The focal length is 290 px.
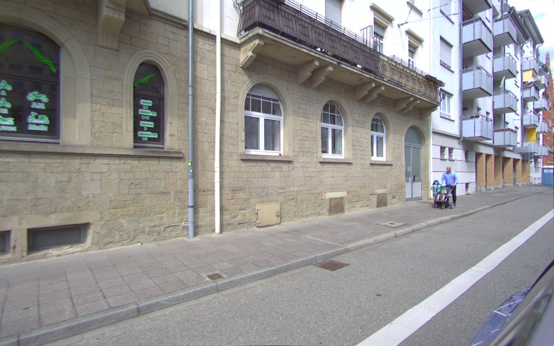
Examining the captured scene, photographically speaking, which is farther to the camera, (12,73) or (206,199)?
(206,199)

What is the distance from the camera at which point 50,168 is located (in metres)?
4.76

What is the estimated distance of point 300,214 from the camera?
8.50 metres

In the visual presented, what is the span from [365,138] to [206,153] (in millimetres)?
6551

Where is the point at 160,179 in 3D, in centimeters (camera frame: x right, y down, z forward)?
(-232, 19, 591)

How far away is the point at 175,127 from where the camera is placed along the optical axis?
6.13 metres

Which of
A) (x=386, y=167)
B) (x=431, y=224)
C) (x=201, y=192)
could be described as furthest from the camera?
(x=386, y=167)

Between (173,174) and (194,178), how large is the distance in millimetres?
424

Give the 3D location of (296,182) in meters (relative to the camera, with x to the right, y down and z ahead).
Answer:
(0.68, 0.36, 8.44)

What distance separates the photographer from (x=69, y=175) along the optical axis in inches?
195

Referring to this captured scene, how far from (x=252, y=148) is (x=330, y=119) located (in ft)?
13.9

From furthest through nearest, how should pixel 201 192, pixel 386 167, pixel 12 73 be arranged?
pixel 386 167 > pixel 201 192 > pixel 12 73

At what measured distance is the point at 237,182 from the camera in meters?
7.12

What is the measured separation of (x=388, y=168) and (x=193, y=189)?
341 inches

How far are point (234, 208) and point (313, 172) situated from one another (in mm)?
2993

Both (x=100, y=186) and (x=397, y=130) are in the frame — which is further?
(x=397, y=130)

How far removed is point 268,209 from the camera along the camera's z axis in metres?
7.65

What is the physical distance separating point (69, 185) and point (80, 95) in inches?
60.9

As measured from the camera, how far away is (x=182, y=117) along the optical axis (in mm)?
6238

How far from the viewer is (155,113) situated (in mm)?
6117

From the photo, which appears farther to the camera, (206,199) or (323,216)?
(323,216)

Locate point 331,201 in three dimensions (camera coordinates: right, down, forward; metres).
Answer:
(1.90, 1.01, 9.43)

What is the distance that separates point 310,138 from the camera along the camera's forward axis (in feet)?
29.0
